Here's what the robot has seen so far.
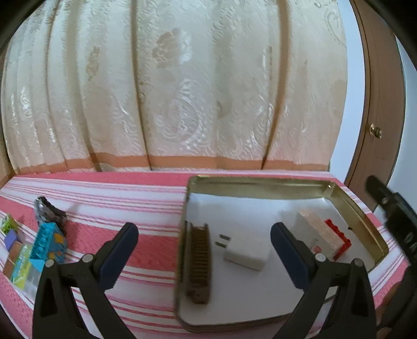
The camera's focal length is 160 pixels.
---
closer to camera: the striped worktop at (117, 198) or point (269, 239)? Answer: point (269, 239)
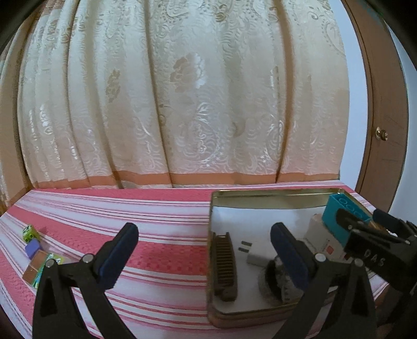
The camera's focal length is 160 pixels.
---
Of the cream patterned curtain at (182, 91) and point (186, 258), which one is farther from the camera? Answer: the cream patterned curtain at (182, 91)
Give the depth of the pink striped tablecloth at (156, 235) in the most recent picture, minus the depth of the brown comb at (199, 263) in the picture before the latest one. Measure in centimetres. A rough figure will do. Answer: 10 centimeters
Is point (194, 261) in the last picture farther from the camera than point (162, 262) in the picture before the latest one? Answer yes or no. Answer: yes
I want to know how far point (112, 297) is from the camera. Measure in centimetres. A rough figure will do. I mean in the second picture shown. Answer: 13 centimeters
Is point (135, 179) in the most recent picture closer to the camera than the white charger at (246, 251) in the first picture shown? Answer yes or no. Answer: no
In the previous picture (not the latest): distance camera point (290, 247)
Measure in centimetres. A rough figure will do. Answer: 7 centimeters
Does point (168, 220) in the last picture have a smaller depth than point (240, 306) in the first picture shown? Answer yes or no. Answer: no
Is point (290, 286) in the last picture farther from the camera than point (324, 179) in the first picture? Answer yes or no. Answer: no
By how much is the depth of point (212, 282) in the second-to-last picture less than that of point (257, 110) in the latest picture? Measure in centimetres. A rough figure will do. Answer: 18 centimeters
